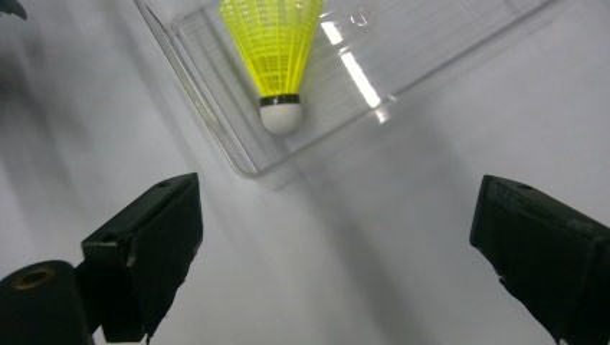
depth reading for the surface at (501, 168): 212 mm.
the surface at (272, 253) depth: 207 mm.
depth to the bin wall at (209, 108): 222 mm.
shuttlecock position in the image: (278, 49)
